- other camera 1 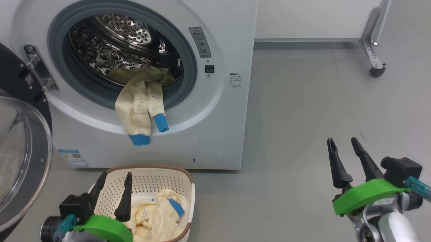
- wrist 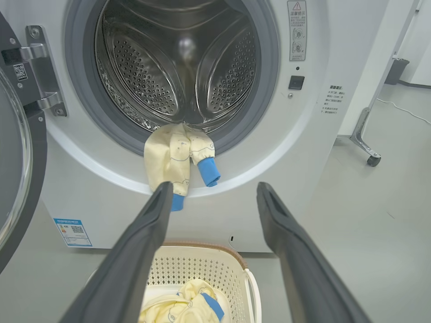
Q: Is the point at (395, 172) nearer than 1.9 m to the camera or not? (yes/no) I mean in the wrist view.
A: Yes.
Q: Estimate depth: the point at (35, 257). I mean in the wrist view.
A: 0.583 m.
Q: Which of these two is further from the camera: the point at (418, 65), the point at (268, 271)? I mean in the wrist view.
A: The point at (418, 65).
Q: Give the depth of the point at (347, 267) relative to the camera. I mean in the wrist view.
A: 0.619 m.
